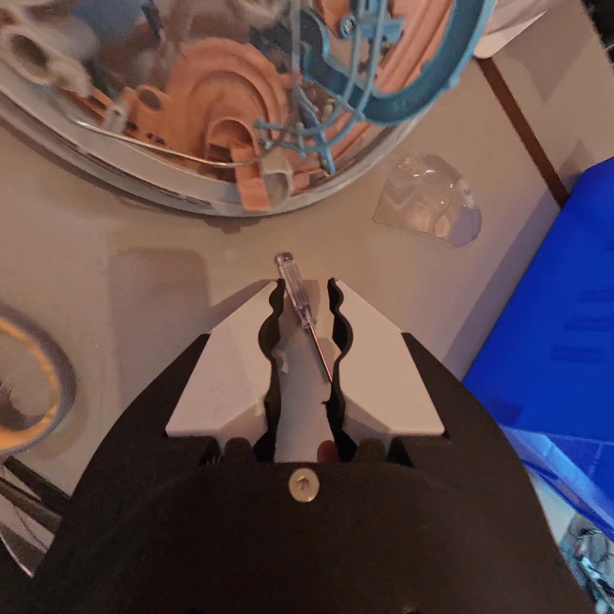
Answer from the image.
Query: Measure pixel (455, 213) to pixel (225, 98), straight line.
[A] 350 millimetres
[B] 187 millimetres
Result: [B]
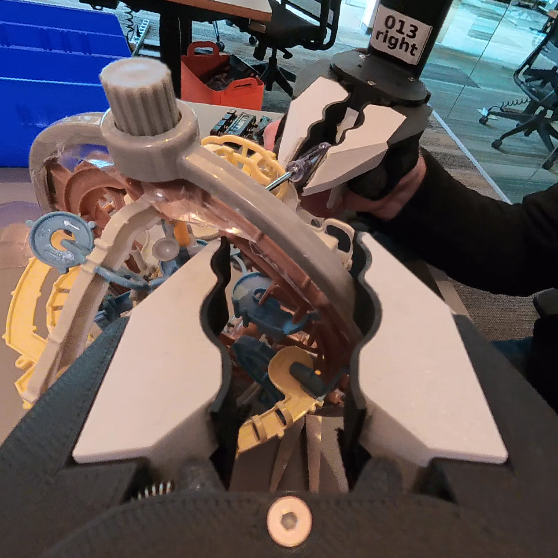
Query: Measure pixel (37, 244) to pixel (172, 100), straight line.
[A] 160 millimetres
[B] 226 millimetres
[C] 114 millimetres
[D] 81 millimetres
Result: [D]
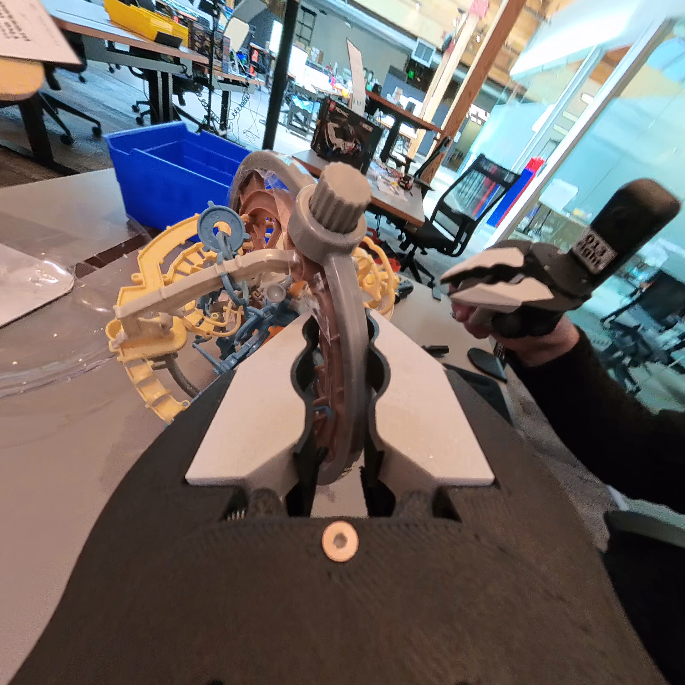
Query: Measure pixel (100, 126) to pixel (93, 463), straight line.
[A] 1580 millimetres
[B] 773 millimetres
[C] 3229 millimetres
[D] 378 millimetres
Result: [C]
